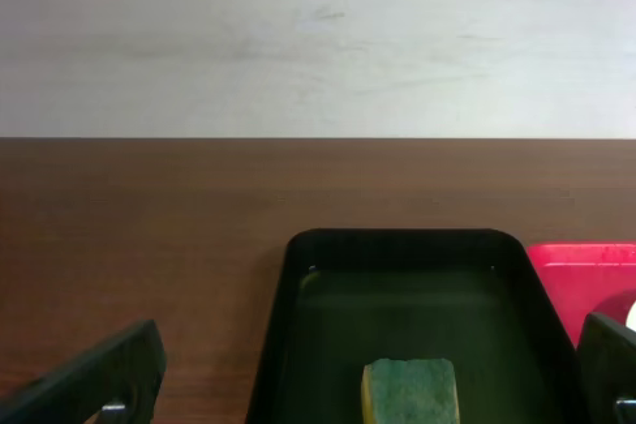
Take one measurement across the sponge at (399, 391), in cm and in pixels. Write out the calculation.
Actual size ≈ 5.4 cm
Edges: (361, 391), (455, 391)
Apparent size = 455 - 361 = 94 px
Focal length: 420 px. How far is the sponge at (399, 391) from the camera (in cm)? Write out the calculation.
Distance = focal length × actual size / apparent size = 420 × 5.4 / 94 = 24.1 cm
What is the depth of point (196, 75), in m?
0.59
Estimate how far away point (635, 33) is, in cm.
57.8
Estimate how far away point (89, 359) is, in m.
0.07
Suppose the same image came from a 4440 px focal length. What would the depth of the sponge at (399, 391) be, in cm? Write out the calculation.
Distance = focal length × actual size / apparent size = 4440 × 5.4 / 94 = 255.1 cm
